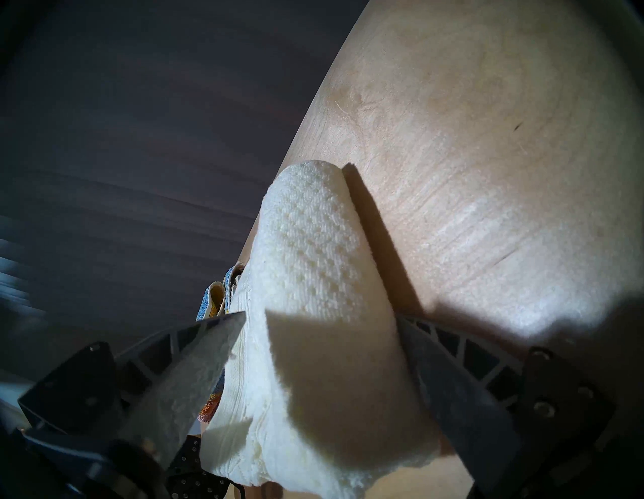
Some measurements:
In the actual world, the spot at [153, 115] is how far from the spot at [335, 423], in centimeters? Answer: 94.3cm
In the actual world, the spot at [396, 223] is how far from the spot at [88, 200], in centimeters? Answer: 125.3cm
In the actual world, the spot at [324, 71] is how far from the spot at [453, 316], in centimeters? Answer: 82.5cm
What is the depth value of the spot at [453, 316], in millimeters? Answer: 95mm
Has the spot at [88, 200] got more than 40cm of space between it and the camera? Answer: yes
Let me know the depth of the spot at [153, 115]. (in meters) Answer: 0.692m
